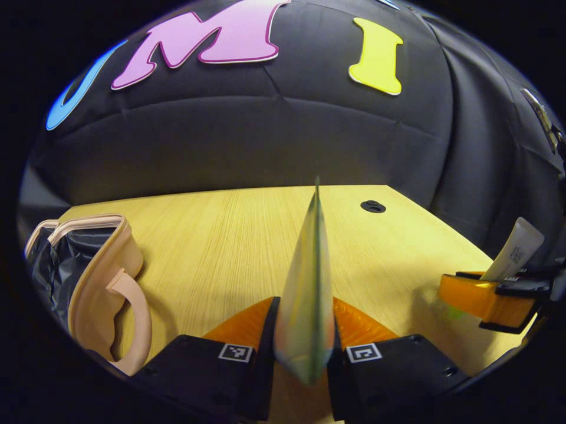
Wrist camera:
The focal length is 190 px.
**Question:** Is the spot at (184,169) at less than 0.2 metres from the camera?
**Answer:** No

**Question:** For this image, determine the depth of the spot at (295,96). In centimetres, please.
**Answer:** Approx. 30.9 centimetres

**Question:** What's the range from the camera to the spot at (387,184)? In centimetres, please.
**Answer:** Approx. 47.9 centimetres

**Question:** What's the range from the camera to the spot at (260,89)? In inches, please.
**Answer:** Approx. 11.4 inches

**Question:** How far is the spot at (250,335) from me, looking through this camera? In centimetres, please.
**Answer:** Approx. 8.0 centimetres

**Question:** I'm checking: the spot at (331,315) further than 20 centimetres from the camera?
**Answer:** No

